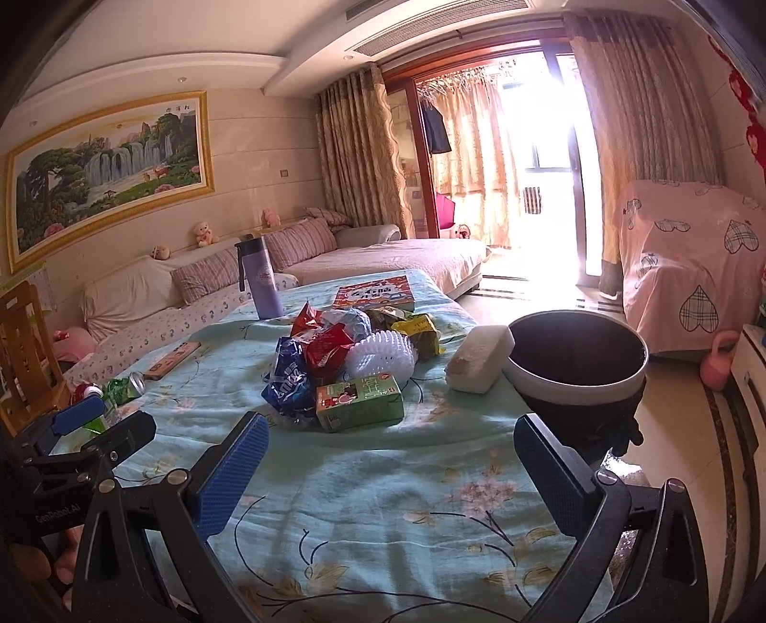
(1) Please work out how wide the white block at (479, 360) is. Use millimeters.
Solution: ~56 mm
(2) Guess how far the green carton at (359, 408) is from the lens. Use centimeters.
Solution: ~28.2 cm
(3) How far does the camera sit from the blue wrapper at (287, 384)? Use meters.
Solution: ~0.293 m
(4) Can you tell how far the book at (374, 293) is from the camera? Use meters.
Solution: ~0.613 m
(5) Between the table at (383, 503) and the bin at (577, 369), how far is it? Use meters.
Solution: ~0.363 m
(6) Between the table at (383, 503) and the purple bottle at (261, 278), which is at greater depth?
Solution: the purple bottle
